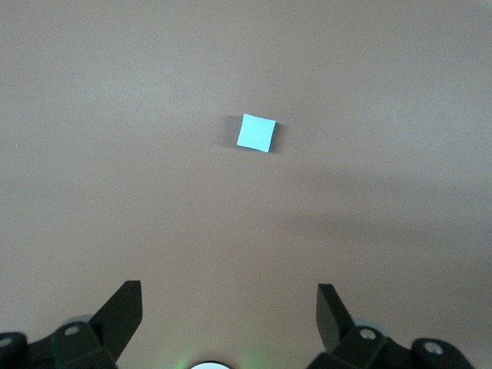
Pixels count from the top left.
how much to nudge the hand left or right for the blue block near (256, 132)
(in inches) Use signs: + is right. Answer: +0.9
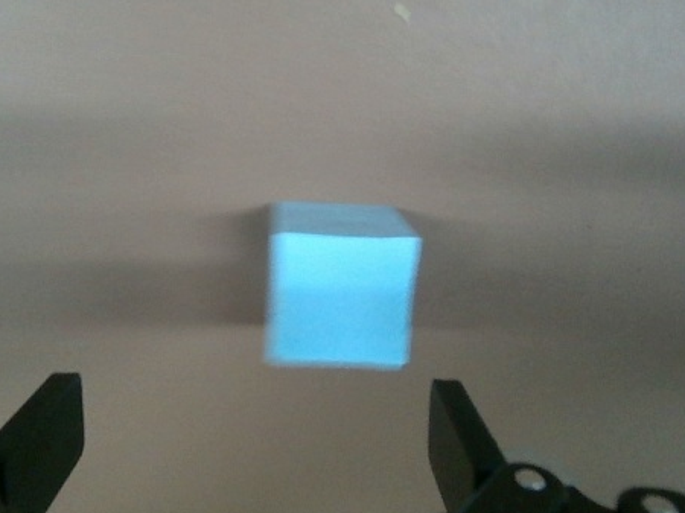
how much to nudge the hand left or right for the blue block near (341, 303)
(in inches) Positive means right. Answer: +1.2
